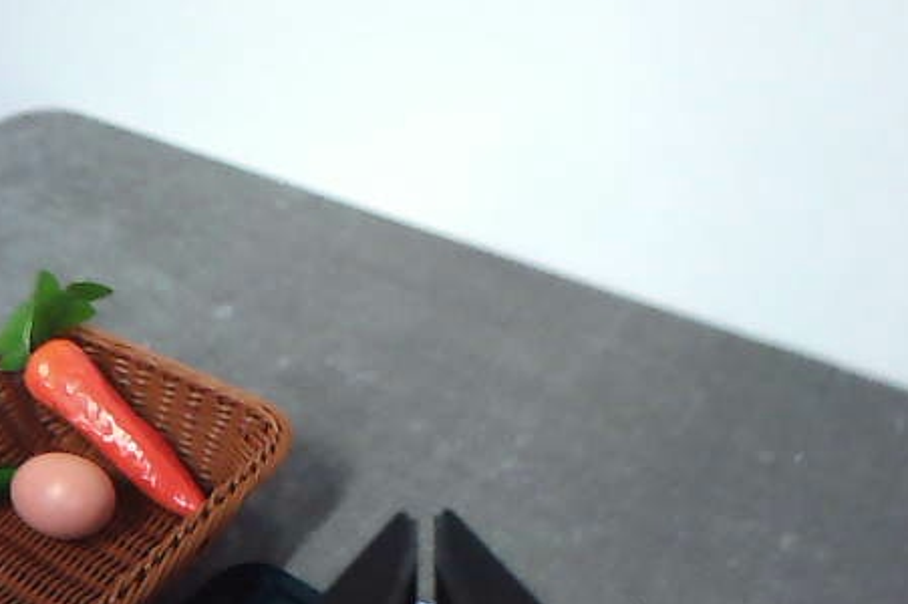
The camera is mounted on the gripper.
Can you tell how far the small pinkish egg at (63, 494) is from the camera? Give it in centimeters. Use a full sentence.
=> The estimated depth of the small pinkish egg at (63, 494) from the camera is 46.7 centimeters.
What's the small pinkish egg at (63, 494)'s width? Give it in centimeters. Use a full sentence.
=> The small pinkish egg at (63, 494) is approximately 5.1 centimeters in width.
